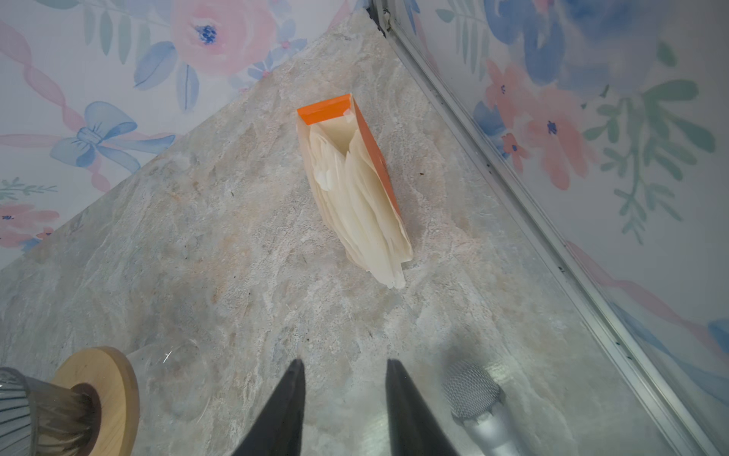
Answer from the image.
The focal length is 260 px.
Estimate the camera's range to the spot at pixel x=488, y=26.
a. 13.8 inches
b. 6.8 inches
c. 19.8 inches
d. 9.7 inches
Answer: d. 9.7 inches
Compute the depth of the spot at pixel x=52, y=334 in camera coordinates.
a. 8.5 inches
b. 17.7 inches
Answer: b. 17.7 inches
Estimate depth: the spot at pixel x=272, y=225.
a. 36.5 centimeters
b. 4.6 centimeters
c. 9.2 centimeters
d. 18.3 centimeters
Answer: a. 36.5 centimeters
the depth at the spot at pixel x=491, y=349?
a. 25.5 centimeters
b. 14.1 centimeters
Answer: a. 25.5 centimeters
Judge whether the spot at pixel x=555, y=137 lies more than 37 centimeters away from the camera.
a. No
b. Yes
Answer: a. No
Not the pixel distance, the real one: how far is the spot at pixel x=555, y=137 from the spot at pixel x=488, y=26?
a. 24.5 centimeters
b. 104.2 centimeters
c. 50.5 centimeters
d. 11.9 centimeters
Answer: d. 11.9 centimeters
